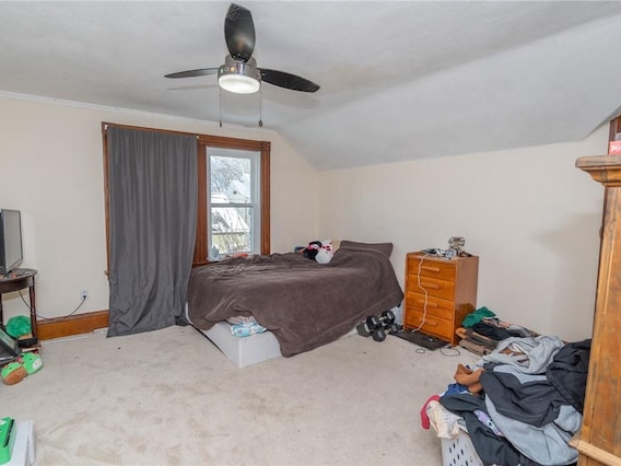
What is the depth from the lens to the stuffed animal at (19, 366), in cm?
264.3
